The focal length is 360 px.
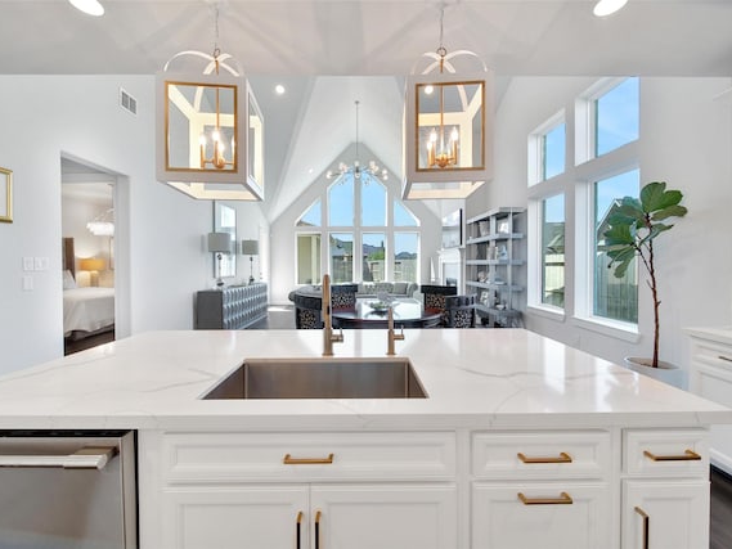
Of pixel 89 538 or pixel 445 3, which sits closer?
pixel 89 538

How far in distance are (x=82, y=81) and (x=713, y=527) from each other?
5.36 m

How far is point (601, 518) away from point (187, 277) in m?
5.39

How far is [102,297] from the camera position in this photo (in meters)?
4.98

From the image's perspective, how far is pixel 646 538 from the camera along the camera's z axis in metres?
0.94

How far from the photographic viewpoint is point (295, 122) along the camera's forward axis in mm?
6423

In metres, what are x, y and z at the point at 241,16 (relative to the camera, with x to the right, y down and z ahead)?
(-0.64, -1.32, 1.84)

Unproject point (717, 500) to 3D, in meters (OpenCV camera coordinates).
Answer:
(1.81, 1.17, 1.89)

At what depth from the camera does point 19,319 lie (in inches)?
106

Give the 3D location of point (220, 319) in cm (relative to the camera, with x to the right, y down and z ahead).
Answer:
(-223, 69, 555)

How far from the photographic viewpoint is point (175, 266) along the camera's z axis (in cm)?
489

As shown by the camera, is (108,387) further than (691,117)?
No

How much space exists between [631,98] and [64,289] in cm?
781

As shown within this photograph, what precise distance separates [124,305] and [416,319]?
123 inches

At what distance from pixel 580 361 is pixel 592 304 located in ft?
9.91

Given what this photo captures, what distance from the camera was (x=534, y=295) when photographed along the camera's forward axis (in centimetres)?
513

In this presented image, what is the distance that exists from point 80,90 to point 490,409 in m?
4.26

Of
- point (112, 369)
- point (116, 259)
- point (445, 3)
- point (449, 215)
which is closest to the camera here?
point (112, 369)

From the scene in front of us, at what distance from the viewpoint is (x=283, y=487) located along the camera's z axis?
0.93 metres

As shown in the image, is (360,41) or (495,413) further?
(360,41)

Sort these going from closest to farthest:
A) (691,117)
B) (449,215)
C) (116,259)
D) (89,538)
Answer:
(89,538)
(691,117)
(116,259)
(449,215)

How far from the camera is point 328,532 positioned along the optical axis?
3.06 ft

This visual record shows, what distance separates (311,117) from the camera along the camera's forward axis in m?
6.88
